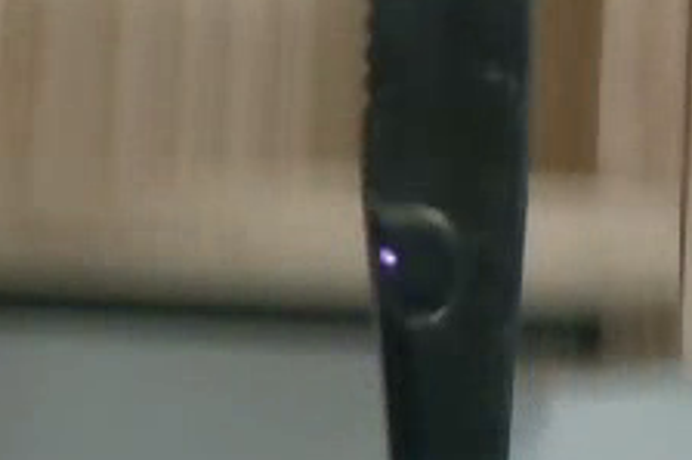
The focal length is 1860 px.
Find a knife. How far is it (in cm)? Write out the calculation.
Pixel: (452, 174)
Endpoints: (366, 108), (527, 112)
Span in the image = √((527 − 366)² + (112 − 108)²) = 161 px
Actual span ≈ 1.4 cm
Depth = focal length × actual span / span in the image = 1860 × 1.4 / 161 = 16.2 cm
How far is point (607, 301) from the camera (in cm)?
32.7
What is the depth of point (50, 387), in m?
0.405
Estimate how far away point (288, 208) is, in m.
0.323
